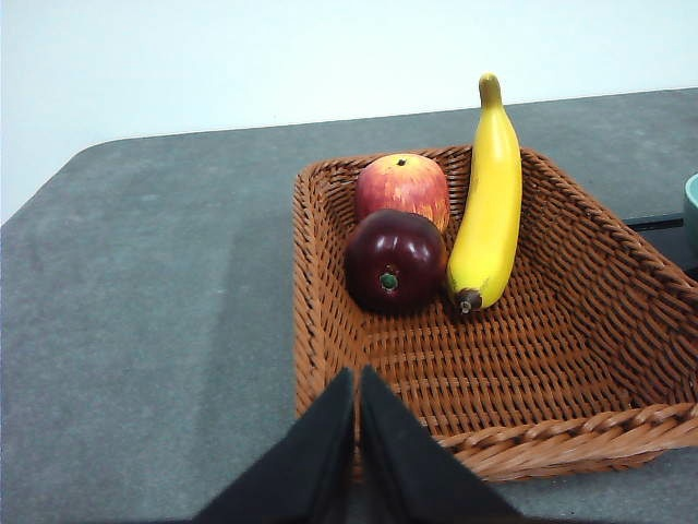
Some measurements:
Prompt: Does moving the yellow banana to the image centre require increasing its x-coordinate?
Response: no

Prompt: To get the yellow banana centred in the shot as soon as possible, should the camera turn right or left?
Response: right

